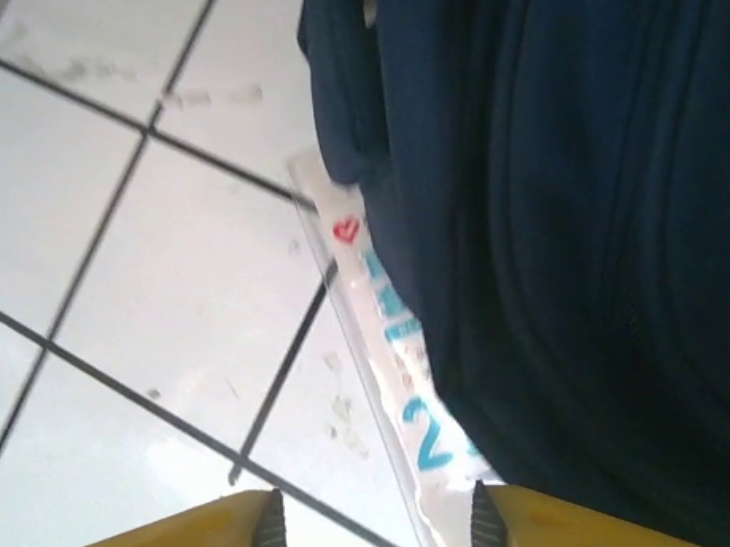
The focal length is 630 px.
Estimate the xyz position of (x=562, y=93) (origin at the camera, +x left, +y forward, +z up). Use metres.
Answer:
(-0.041, 0.132, 0.038)

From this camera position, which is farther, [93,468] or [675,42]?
[93,468]

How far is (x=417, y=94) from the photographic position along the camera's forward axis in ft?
0.468

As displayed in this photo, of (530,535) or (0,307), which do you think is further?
(0,307)

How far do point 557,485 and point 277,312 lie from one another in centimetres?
13.4

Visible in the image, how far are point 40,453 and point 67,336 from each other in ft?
0.164

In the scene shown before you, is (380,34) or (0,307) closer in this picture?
(380,34)

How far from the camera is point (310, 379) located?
23.6 centimetres

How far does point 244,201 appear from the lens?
0.251 meters

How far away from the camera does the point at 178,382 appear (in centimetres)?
24.7

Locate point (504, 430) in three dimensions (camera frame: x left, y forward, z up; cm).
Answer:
(-3.2, 14.1, -3.5)

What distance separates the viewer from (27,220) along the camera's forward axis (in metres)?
0.273

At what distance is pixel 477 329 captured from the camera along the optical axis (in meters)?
0.142

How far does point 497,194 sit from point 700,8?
5.2cm

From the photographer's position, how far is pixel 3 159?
0.279m

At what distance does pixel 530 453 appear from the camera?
0.456 ft

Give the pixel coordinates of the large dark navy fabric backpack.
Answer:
(619,220)

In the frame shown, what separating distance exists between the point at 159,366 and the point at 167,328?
0.61 inches
